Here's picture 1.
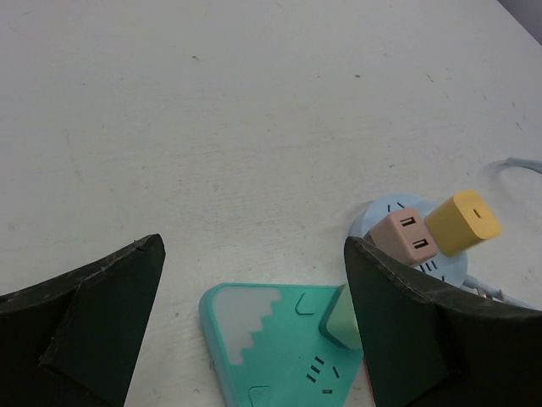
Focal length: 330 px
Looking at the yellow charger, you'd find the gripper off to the left in this shot.
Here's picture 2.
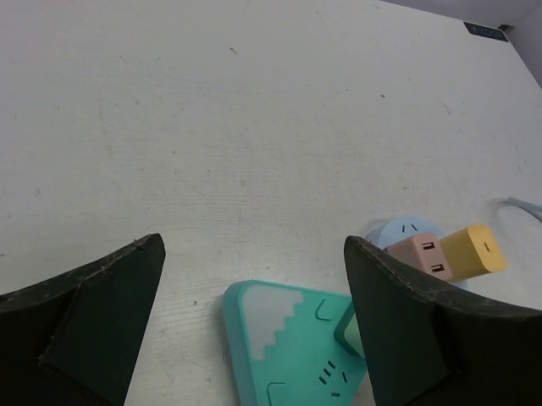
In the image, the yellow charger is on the right.
